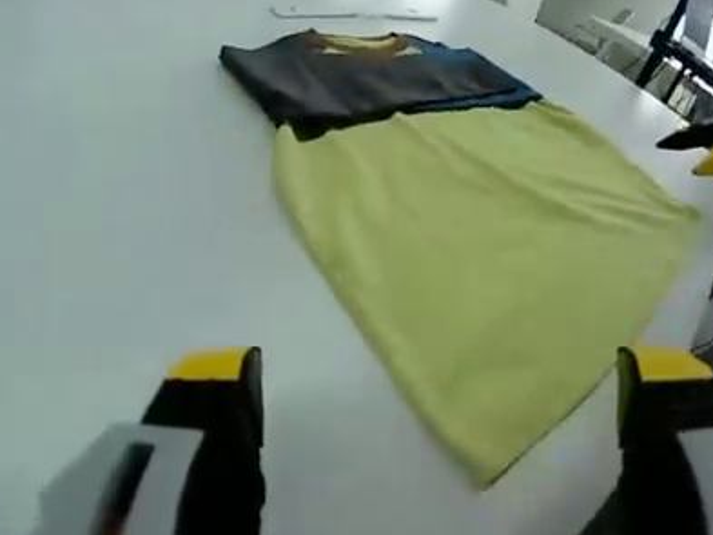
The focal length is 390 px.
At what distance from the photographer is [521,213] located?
0.827 feet

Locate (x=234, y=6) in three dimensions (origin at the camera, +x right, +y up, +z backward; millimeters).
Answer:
(-197, 355, -436)

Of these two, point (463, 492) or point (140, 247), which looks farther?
point (140, 247)

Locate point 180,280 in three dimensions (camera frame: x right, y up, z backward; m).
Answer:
(-0.090, -0.010, -0.179)

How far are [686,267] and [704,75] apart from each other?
30.84 inches

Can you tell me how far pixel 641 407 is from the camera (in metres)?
0.072

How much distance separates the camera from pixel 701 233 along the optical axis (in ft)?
0.934

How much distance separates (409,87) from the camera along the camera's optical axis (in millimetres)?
334

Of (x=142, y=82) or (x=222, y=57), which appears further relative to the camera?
(x=222, y=57)

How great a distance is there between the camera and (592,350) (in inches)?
7.31

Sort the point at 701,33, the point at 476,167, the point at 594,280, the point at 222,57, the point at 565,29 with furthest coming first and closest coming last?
the point at 565,29
the point at 701,33
the point at 222,57
the point at 476,167
the point at 594,280

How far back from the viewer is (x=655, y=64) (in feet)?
2.318

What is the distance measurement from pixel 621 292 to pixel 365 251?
0.176 meters

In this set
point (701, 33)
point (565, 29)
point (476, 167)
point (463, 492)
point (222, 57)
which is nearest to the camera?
point (463, 492)

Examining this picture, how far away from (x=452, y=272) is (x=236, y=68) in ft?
0.853

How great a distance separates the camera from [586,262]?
23.1 centimetres

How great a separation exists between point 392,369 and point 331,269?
0.061 m

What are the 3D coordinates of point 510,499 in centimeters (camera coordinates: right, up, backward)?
(5.8, -10.5, -13.5)

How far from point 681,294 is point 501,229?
0.551 ft

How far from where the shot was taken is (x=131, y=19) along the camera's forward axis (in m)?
0.370

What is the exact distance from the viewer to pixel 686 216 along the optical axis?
29.4 cm

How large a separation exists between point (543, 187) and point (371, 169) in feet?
0.463
